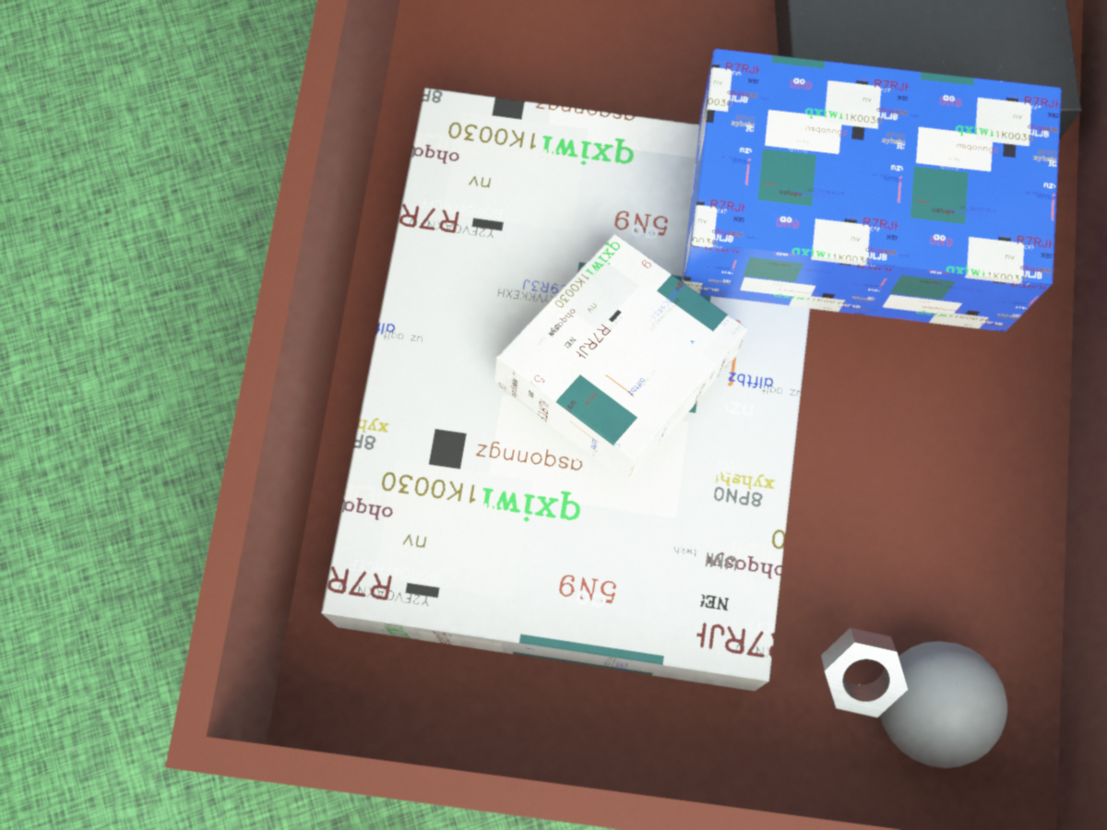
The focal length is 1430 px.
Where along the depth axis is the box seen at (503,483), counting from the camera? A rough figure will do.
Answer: Judging by eye, the box seen at (503,483) is 66cm from the camera.
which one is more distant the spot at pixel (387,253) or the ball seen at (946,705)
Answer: Seen from the camera, of the spot at pixel (387,253) and the ball seen at (946,705) the further one is the spot at pixel (387,253).
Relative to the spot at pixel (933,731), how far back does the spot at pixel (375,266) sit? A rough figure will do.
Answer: Along the depth axis, the spot at pixel (375,266) lies beyond the spot at pixel (933,731) by 12cm.
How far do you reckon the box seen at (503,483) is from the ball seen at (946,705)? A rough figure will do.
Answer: The distance separating the box seen at (503,483) and the ball seen at (946,705) is roughly 22cm.
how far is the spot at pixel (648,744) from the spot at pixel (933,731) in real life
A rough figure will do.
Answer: Measured in 3D, the distance from the spot at pixel (933,731) to the spot at pixel (648,744) is 13cm.
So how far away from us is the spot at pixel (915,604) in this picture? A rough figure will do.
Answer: In camera coordinates, the spot at pixel (915,604) has a depth of 70cm.
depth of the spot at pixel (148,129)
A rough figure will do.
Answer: The spot at pixel (148,129) appears at a camera distance of 77cm.
